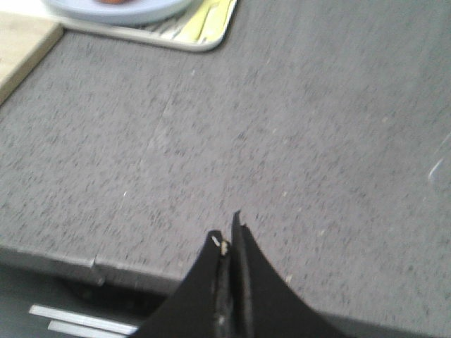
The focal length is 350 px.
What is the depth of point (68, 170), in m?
0.300
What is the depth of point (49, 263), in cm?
25.6
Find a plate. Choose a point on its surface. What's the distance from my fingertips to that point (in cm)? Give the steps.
Where the fingertips would meet: at (232, 255), depth ≈ 11.7 cm
Plate: at (134, 12), depth ≈ 41.1 cm
Forward = object depth - fingertip depth = 41.1 - 11.7 = 29.4 cm
Right of the fingertips ≈ -10.8 cm
Down from the fingertips ≈ -20.7 cm
Total distance = sqrt(forward^2 + right^2 + down^2) = sqrt(29.4^2 + (-10.8)^2 + (-20.7)^2) = 37.5 cm
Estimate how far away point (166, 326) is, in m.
0.064
